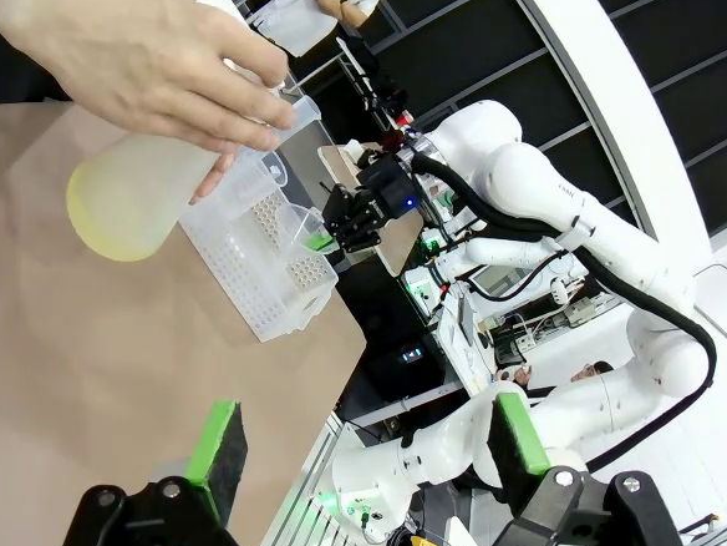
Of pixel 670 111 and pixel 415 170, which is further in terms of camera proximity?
pixel 670 111

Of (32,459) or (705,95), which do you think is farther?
(705,95)

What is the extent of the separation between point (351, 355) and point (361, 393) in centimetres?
188.2

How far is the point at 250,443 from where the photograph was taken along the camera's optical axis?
0.51m

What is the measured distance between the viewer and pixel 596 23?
3442mm

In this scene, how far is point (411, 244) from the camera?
6.928ft

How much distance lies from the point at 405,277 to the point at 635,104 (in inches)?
135.72

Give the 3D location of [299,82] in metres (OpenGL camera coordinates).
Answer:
(-0.670, 1.978, -4.381)

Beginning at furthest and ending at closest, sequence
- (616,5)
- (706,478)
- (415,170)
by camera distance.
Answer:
(616,5) > (706,478) > (415,170)

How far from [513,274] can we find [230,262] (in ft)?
7.55

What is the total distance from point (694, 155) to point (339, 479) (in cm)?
472.1

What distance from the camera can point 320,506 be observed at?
2.468 feet

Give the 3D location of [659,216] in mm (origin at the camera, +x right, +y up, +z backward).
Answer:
(3036, 600, -3915)

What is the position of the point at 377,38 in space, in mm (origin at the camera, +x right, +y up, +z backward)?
(144, 2468, -4298)

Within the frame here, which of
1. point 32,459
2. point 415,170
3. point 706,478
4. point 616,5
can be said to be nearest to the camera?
point 32,459

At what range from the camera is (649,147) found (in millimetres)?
3718

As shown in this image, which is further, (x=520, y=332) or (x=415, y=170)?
(x=520, y=332)

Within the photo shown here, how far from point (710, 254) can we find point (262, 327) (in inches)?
199.84

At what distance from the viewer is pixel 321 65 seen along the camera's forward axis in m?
4.29

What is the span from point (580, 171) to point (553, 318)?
1.58 meters

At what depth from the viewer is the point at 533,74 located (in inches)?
158.60

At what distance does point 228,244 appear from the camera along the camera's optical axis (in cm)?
66.0

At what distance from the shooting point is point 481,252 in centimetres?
171.2
